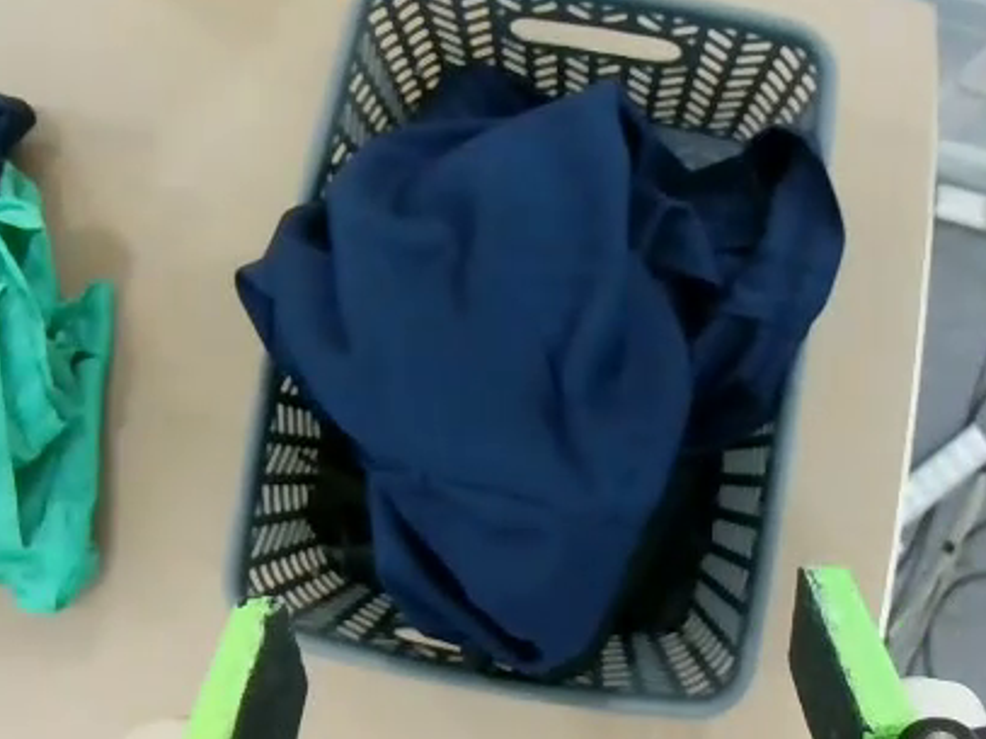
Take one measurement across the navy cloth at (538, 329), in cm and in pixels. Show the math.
Physical span: about 18.3 cm
Edge pixels: (336, 176), (697, 450)
Span in pixels = sqrt((697 - 336)^2 + (450 - 176)^2) = 453 px
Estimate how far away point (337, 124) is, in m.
0.370
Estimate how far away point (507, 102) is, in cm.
43.8
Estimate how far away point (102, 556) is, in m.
0.461
